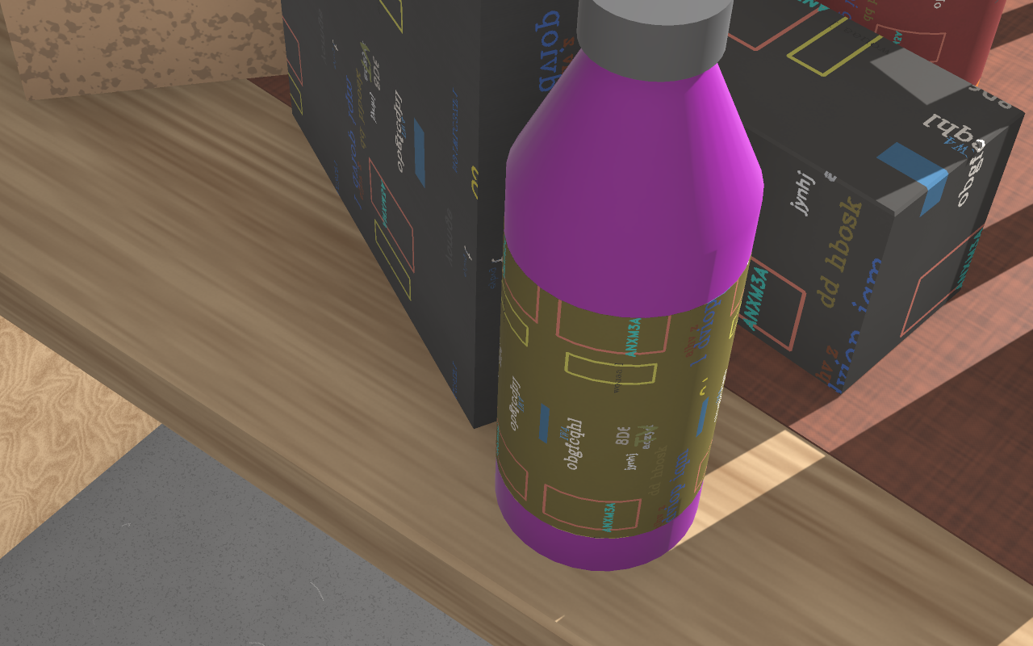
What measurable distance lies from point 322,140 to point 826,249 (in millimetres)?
172

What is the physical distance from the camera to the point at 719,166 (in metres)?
0.292

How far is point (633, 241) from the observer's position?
0.291m

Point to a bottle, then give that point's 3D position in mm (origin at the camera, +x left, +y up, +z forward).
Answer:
[622, 285], at (-22, 8, 298)

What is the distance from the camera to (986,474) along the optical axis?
0.400 meters

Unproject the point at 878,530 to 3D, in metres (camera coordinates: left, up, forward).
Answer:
(-0.098, -0.056, 0.387)

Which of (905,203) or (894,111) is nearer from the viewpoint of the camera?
(905,203)

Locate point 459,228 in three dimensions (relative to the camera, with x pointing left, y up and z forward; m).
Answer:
(0.014, 0.024, 0.361)

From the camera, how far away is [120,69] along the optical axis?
49.9 cm

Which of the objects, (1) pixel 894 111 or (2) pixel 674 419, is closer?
(2) pixel 674 419

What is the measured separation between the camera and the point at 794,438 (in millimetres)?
408

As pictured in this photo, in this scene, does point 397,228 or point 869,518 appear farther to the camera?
point 397,228

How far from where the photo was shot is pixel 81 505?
1.304 metres

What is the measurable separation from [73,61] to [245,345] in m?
0.138

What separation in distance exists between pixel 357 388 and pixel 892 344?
0.160m

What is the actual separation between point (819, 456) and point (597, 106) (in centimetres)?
15.9

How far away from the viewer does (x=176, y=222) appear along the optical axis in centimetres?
46.1

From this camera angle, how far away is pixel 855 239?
381 millimetres
